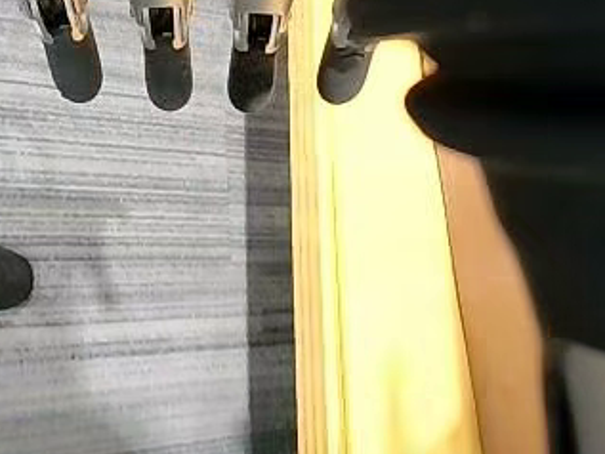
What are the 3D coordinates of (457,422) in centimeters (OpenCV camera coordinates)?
(13.5, 17.6, 56.5)

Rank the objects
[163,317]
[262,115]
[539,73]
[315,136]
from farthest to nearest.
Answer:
1. [262,115]
2. [163,317]
3. [315,136]
4. [539,73]

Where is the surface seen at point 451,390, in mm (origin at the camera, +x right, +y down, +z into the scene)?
(131, 147, 565)

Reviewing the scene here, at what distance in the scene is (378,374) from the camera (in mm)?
525

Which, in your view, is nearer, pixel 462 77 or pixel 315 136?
pixel 462 77

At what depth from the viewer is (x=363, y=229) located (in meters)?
0.53

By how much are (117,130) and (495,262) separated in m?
0.40

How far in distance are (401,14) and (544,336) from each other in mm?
45

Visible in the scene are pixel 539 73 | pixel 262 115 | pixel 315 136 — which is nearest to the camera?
pixel 539 73

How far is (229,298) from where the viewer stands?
67.1 cm

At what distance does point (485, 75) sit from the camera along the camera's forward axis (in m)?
0.07

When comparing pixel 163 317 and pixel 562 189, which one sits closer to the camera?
pixel 562 189

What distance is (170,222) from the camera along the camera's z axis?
63.5 cm

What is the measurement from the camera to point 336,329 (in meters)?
0.52

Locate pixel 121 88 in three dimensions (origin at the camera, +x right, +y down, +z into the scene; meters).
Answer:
(-0.200, -0.154, 0.616)

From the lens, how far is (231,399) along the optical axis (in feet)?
2.17

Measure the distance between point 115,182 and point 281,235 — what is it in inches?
8.56

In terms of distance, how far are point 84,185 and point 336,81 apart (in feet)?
1.60

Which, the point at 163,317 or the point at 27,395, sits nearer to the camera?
the point at 27,395

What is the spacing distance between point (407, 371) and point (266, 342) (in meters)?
0.20

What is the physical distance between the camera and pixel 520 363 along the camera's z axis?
53.5 centimetres

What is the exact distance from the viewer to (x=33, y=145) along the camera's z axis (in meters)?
0.56

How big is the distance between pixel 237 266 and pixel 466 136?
0.62 metres
